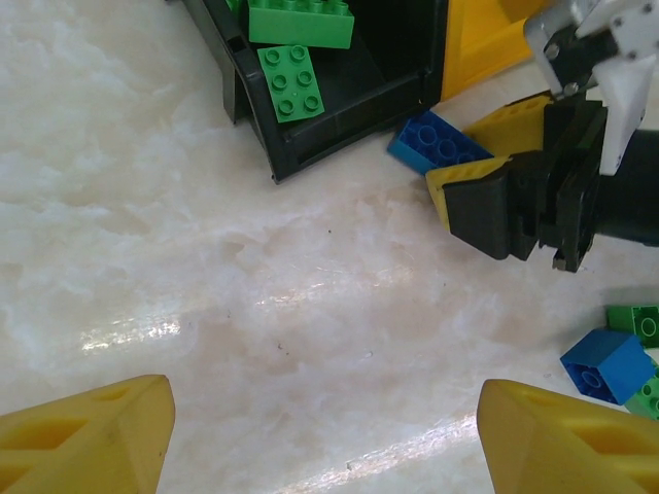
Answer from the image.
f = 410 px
Scanning the photo from top to bottom, which of the blue brick seen at (610, 365) or the green brick seen at (307, 23) would you reach last?
the blue brick
If the image were rotated 90 degrees counterclockwise, would the blue brick seen at (610, 365) be above or below the green brick seen at (307, 23)?
above
To move the blue brick seen at (610, 365) toward the frame edge it is already nearest, should the wrist yaw right or left?
left
